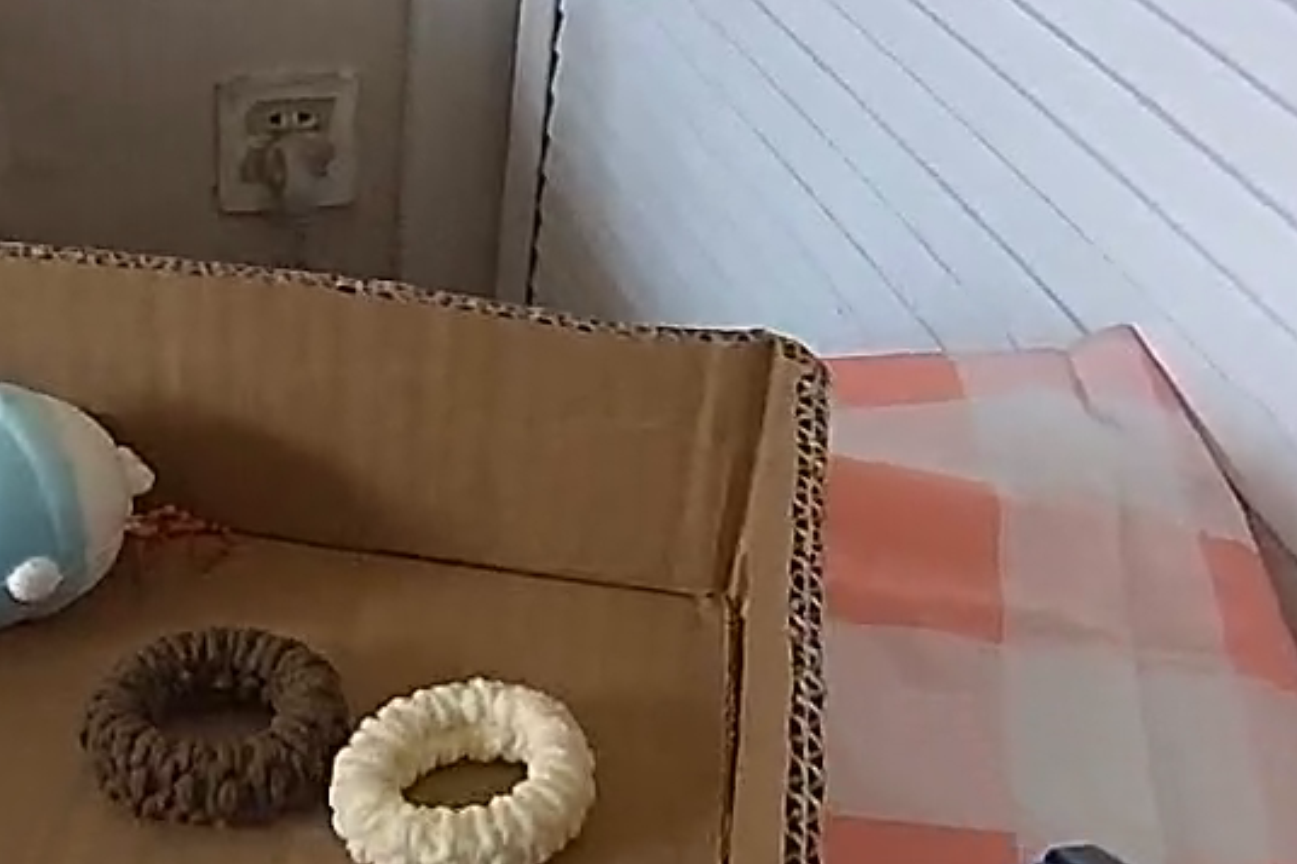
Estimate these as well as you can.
If the cream scrunchie seen at (456, 722) were picked up and set down at the brown scrunchie seen at (173, 778), which way would it have moved across the image: left or right?
Answer:
Left
From this view, does the brown scrunchie seen at (173, 778) appear wider than 8 centimeters? Answer yes or no.
Answer:
No
